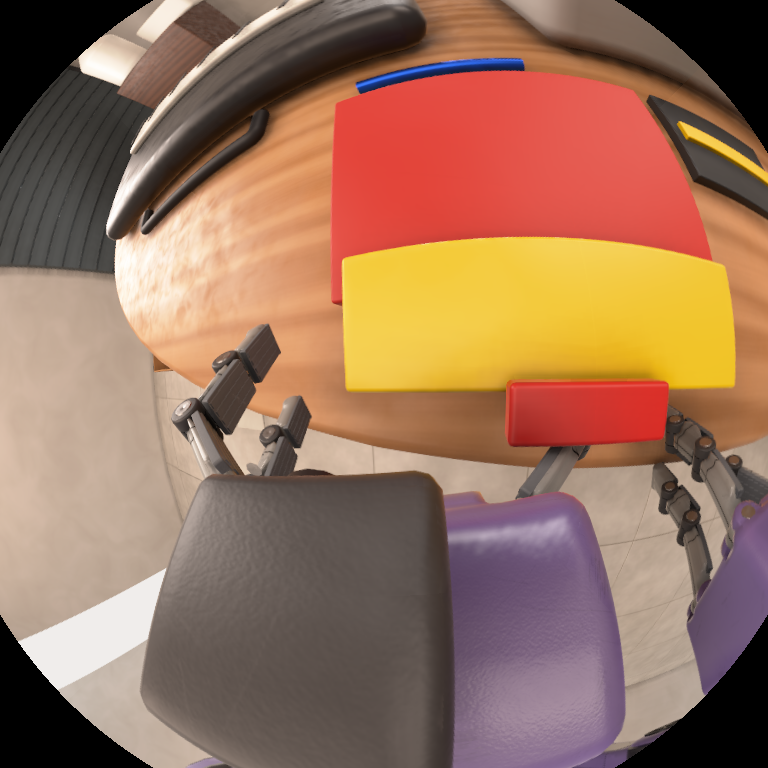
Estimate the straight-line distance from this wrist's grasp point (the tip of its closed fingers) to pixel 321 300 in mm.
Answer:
98

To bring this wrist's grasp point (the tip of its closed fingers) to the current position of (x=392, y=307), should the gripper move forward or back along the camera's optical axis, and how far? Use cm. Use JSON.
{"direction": "back", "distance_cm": 5.9}

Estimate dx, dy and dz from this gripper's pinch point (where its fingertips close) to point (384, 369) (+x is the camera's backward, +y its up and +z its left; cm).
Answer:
(5.5, -0.9, 0.5)

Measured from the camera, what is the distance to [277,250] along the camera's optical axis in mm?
225

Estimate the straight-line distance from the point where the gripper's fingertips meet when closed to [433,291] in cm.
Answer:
6.8

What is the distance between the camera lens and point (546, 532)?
3.3cm

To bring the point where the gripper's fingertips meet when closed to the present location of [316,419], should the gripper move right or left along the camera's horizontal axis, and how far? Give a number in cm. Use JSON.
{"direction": "left", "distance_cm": 6.3}

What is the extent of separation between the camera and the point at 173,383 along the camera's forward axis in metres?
1.602

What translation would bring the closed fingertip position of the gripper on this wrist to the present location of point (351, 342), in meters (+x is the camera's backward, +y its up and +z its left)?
(0.052, 0.001, 0.018)

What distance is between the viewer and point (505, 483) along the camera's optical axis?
0.884m

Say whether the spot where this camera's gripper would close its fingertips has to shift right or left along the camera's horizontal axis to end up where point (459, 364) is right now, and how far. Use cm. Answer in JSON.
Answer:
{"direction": "right", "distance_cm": 2.0}

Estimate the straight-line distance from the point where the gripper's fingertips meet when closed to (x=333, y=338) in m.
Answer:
0.076

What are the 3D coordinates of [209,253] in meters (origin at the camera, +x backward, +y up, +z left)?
(-0.265, 0.166, 0.222)

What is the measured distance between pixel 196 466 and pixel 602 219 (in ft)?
7.278

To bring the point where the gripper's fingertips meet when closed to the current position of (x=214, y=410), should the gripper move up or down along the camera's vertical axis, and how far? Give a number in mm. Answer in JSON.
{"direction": "down", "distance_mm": 25}

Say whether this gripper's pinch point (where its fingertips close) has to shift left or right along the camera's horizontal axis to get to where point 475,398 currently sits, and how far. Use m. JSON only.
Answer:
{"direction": "right", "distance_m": 0.057}

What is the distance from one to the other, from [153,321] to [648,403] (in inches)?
22.27

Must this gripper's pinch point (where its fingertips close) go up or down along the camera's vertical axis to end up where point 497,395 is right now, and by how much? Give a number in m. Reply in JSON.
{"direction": "down", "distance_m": 0.022}

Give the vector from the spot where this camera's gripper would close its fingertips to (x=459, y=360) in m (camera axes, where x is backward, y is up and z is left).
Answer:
(0.065, -0.006, -0.020)

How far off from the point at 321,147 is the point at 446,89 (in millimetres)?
164
